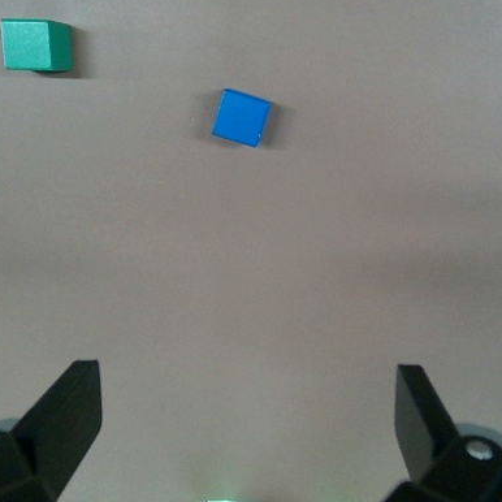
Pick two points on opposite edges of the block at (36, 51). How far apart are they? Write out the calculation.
Real size ≈ 4.9 cm
Opposite edges: (36, 20), (36, 70)
Size in pixels = 70 − 20 = 50 px
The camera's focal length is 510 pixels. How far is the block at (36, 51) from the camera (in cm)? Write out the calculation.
Distance from the camera = focal length × real size ÷ size in pixels = 510 × 4.9 ÷ 50 = 50.0 cm
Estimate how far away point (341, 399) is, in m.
0.650
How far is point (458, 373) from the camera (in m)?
0.642
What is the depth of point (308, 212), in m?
0.593
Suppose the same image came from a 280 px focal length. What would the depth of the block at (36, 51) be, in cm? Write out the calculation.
Distance from the camera = focal length × real size ÷ size in pixels = 280 × 4.9 ÷ 50 = 27.4 cm
